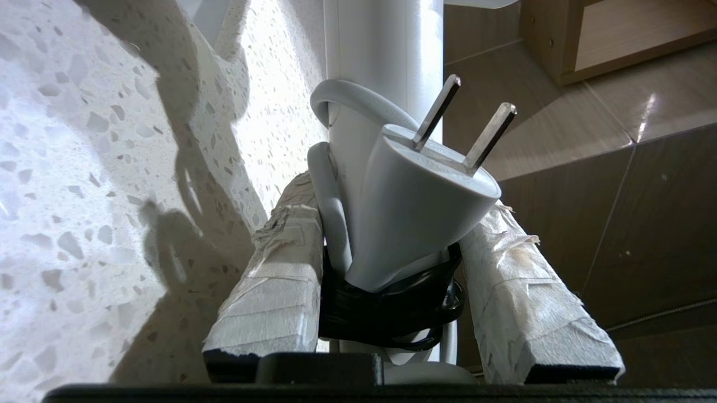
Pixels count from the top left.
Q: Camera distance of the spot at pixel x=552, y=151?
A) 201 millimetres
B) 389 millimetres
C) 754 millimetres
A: B) 389 millimetres
